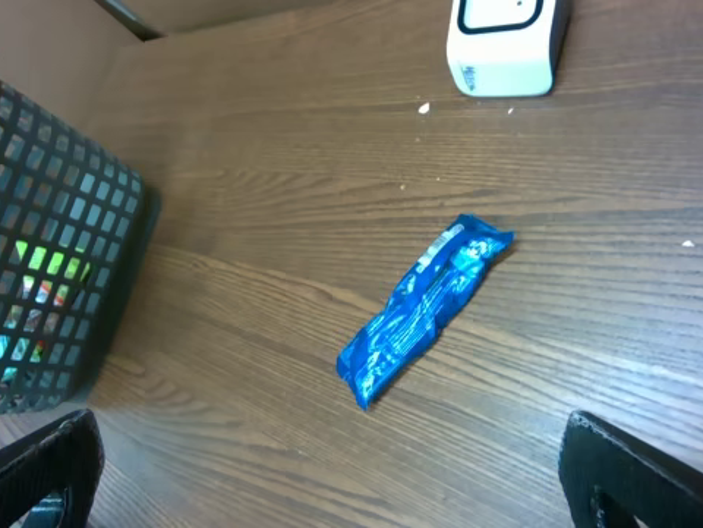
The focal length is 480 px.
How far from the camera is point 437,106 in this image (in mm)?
495

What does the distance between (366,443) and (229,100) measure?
20.46 inches

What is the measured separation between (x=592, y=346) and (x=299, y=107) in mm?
434

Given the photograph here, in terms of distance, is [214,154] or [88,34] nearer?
[214,154]

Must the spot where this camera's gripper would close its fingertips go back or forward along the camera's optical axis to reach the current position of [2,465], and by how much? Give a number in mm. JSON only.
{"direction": "back", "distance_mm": 28}

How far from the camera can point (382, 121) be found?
0.526 metres

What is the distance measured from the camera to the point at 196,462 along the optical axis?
0.513 meters

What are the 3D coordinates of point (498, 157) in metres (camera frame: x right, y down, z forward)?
(0.135, -0.098, 0.442)

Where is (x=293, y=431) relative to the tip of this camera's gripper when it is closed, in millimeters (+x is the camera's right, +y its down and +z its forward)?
(-52, 130, 368)

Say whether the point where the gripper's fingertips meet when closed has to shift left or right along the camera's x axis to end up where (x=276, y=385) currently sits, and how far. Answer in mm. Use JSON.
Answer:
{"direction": "left", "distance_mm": 74}

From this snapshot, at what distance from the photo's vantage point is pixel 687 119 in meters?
0.372

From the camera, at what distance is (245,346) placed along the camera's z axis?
0.527 meters

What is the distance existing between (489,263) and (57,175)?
1.651 ft

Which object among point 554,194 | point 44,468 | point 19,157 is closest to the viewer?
point 44,468

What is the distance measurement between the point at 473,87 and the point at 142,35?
0.850 metres

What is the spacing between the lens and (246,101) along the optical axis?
0.669m

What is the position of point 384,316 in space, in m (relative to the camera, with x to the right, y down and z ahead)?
(0.028, 0.045, 0.419)

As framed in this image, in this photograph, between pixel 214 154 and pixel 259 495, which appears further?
pixel 214 154

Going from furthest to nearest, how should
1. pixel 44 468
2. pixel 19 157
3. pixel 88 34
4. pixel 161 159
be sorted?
1. pixel 88 34
2. pixel 161 159
3. pixel 19 157
4. pixel 44 468

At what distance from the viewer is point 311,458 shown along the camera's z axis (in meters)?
0.445

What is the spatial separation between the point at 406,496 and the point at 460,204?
258 mm

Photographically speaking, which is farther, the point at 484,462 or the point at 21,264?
the point at 21,264

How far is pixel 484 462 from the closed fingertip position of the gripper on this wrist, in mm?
317

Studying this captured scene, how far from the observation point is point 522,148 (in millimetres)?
433

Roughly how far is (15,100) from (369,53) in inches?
16.02

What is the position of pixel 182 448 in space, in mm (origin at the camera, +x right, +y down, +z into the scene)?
(-192, 209, 530)

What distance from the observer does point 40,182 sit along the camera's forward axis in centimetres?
53.7
